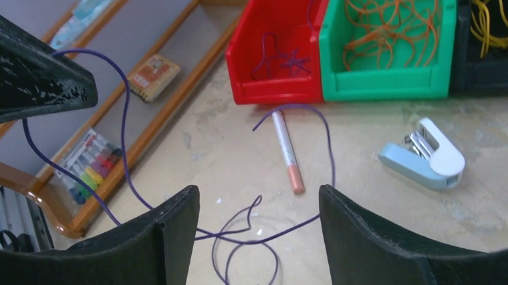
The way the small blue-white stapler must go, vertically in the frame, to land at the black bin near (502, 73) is up.
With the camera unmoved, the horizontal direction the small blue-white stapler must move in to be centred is left.
